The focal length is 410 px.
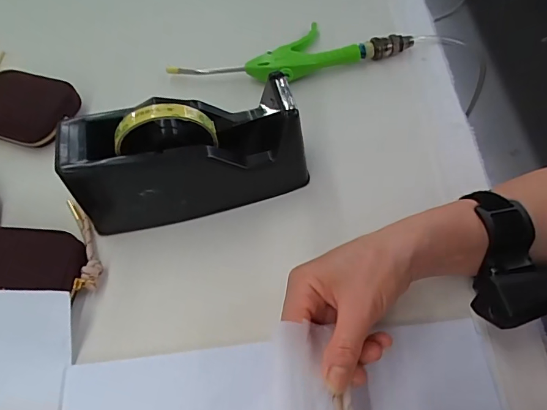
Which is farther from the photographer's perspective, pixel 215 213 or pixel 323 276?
pixel 215 213

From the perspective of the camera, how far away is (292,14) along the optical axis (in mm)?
594

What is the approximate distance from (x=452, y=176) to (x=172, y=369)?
322 mm

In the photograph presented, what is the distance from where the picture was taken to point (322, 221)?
40.6cm

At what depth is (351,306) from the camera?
262mm

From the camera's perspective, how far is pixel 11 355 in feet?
1.035

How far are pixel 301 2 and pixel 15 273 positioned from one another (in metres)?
0.475

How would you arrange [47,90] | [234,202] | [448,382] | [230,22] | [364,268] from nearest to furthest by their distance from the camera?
[364,268] → [448,382] → [234,202] → [47,90] → [230,22]

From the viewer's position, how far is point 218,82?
1.528 feet

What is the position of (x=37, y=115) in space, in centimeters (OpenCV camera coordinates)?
(-24.9, -9.4, 42.8)

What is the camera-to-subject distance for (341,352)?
10.05 inches

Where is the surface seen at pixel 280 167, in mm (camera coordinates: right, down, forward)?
(6, -33, 358)

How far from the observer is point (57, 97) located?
43.4cm

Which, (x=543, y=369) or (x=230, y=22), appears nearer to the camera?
(x=543, y=369)

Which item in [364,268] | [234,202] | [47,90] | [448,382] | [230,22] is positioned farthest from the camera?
[230,22]

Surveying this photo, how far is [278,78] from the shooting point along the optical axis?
0.339 m

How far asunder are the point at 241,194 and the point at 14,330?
0.211m

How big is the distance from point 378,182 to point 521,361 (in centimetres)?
20.5

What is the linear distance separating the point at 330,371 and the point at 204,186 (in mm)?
178

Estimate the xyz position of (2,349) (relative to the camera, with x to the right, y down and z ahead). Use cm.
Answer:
(-21.1, 11.2, 31.6)

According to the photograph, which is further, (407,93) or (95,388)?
(407,93)

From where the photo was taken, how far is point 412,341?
31.4 centimetres

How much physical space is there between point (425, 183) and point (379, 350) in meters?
0.213
